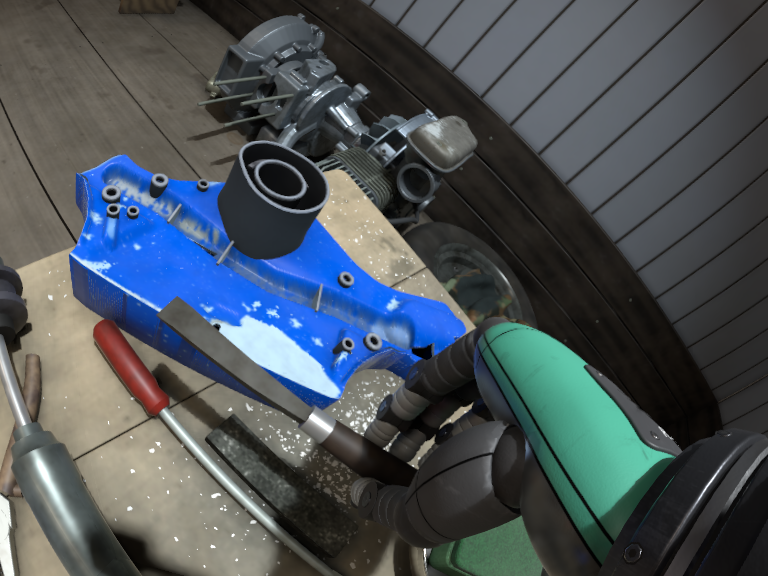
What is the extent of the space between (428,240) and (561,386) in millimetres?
761

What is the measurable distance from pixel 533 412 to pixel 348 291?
0.771 ft

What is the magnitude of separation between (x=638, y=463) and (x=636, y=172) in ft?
3.08

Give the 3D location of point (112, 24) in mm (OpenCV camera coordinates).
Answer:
(-779, -756, 768)

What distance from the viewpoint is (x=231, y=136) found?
2.630 feet

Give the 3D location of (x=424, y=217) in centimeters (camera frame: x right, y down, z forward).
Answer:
(11.0, -19.1, 106.1)

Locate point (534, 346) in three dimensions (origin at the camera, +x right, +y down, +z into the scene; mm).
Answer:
(45, 17, 111)

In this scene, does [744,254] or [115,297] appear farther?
[744,254]

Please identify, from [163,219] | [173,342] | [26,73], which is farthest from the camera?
[26,73]

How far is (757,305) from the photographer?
718 millimetres

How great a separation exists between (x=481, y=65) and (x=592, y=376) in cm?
93.3

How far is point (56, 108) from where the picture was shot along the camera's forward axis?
21.70 inches

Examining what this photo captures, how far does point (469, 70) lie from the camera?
33.24 inches

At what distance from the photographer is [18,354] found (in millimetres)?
168

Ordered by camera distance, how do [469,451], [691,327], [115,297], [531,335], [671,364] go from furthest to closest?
[671,364] > [691,327] > [115,297] > [531,335] > [469,451]

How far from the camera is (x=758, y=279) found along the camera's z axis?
0.69 meters

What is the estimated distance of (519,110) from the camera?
2.751ft

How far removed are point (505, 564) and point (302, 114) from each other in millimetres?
766

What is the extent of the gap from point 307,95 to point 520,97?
491 mm

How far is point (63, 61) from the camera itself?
61.0 cm

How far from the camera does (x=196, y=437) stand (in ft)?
0.71

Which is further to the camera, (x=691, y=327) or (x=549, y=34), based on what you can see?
(x=691, y=327)

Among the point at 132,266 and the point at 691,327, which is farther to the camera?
the point at 691,327
